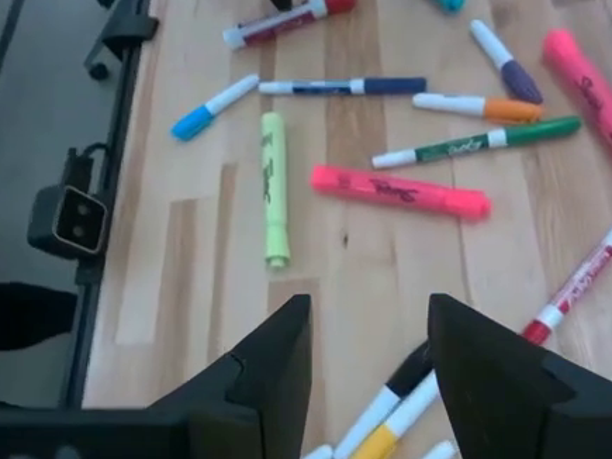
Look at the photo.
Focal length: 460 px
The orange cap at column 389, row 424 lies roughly 175 millimeters from the fingertips.
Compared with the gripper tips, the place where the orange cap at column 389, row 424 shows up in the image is lower.
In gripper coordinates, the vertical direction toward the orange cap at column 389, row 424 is down.
